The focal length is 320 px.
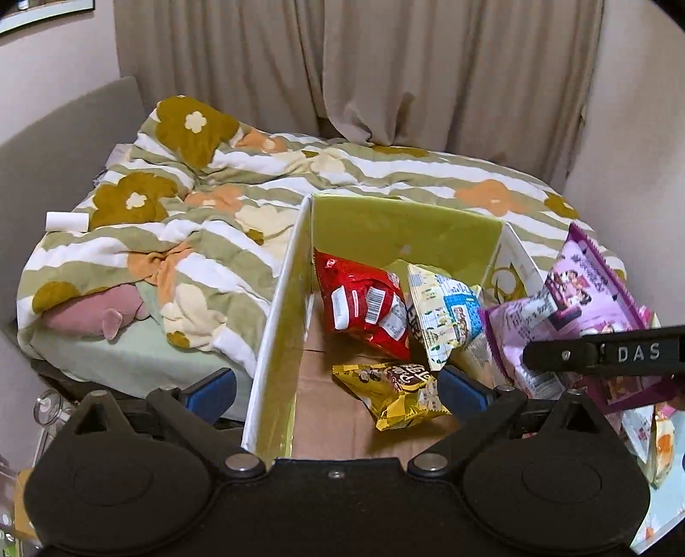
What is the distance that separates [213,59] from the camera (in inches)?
39.76

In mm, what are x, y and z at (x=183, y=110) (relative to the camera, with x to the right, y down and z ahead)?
(-517, -629, 852)

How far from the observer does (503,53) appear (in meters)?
0.917

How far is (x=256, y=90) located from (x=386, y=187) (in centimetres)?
76.7

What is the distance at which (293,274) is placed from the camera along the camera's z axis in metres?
0.272

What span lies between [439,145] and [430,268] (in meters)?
1.171

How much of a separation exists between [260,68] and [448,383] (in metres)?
1.421

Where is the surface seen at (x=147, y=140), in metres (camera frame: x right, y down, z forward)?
(-0.660, -0.547, 0.871)

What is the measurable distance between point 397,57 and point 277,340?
125.5cm

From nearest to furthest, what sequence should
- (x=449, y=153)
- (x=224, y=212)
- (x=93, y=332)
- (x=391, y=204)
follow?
(x=391, y=204)
(x=93, y=332)
(x=224, y=212)
(x=449, y=153)

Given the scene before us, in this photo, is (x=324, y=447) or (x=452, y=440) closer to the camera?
(x=452, y=440)

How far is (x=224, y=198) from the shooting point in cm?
88.6

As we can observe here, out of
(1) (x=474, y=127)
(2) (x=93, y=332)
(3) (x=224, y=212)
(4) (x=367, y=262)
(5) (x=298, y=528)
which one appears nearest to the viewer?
(5) (x=298, y=528)

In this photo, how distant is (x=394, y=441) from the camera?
0.281 meters

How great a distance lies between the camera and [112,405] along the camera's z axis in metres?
0.074

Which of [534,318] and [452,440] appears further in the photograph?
[534,318]

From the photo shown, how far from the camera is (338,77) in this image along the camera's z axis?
3.345 ft

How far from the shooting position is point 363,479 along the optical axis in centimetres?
5.7

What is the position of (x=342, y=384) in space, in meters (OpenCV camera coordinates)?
(0.006, 0.090, 0.323)

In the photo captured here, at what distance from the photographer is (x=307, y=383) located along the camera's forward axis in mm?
320

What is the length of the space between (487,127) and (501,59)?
0.347 metres

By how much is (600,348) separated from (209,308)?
0.605 metres

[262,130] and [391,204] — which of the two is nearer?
[391,204]
